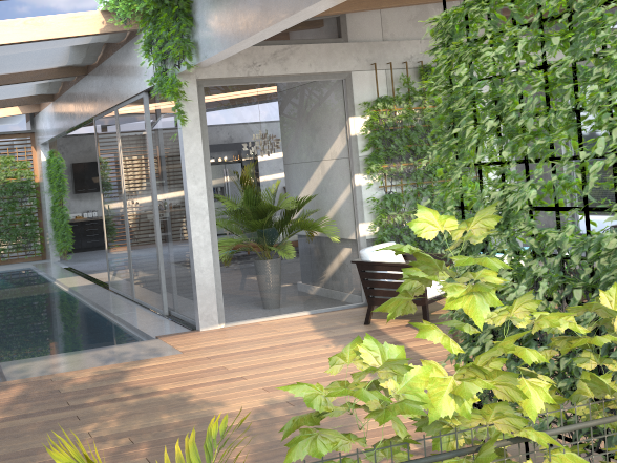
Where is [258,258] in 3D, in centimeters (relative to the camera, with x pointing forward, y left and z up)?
(1012, 54, -29)

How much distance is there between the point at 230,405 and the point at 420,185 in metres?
4.76

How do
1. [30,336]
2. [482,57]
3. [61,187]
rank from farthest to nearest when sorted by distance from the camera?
[61,187]
[30,336]
[482,57]

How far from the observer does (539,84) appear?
4122 millimetres

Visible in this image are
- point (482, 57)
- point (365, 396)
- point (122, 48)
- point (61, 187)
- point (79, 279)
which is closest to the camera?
point (365, 396)

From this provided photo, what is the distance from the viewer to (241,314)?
10068 millimetres

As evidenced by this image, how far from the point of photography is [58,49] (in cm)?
1290

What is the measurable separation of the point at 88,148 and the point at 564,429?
22.8m

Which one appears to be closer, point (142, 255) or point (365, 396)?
point (365, 396)

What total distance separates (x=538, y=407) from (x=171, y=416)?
4278 millimetres

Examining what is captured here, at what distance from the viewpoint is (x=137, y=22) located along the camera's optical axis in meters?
10.1

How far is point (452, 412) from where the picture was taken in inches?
90.6

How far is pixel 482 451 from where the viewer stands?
2.40 metres

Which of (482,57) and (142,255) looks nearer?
(482,57)

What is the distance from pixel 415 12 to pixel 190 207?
11.6 ft

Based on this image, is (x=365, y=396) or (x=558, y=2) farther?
(x=558, y=2)

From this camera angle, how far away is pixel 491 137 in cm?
453

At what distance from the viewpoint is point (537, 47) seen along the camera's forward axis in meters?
4.38

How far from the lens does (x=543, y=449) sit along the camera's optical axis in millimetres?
2553

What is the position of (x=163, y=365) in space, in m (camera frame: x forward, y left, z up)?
(8.18, 1.27, -1.17)

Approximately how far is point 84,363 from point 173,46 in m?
3.18

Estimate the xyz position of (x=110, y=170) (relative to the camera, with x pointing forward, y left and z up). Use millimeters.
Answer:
(13645, 2924, 899)

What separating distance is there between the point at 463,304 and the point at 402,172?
8305 millimetres
